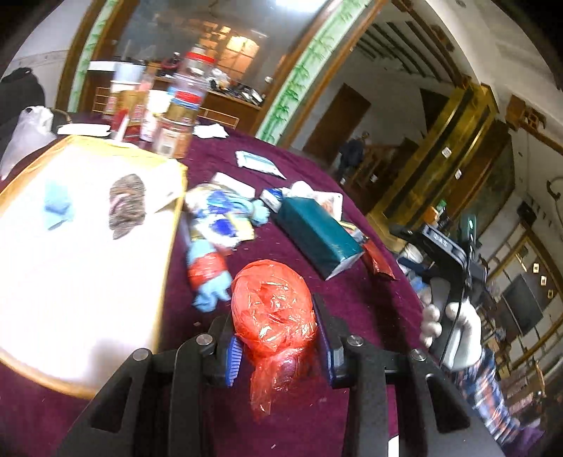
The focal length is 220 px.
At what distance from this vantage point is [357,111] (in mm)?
3963

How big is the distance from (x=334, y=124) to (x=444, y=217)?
3226 mm

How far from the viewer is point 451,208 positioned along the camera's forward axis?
2171mm

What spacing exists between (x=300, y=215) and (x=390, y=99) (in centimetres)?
496.1

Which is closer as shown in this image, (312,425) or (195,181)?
(312,425)

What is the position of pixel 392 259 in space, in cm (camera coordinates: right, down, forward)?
(31.4, 4.7, 53.6)

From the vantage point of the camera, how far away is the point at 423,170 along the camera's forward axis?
1.772 metres

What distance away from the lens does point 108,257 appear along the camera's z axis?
169 millimetres

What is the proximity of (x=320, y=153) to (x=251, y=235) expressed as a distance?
495.4 cm

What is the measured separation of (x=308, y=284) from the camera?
30.3 centimetres

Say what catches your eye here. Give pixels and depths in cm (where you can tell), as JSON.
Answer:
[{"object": "blue cloth", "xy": [58, 205]}, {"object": "crumpled red plastic bag", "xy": [272, 312], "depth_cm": 9.2}]

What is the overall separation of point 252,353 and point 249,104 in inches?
52.62

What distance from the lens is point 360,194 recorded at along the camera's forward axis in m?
3.146

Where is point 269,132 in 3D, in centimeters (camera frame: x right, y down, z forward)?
(-6.2, -77.6, 138.8)

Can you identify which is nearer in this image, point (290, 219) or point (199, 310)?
point (199, 310)

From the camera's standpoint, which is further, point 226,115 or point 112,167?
point 226,115

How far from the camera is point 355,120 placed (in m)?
4.101

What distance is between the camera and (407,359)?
6.5 cm
